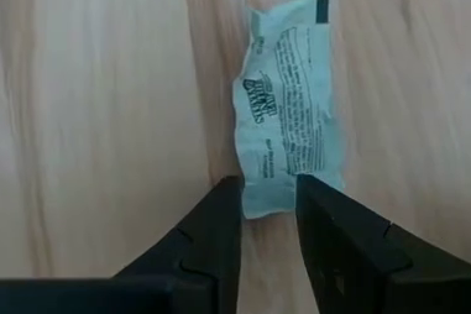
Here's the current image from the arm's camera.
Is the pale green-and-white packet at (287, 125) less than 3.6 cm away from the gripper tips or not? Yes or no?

yes

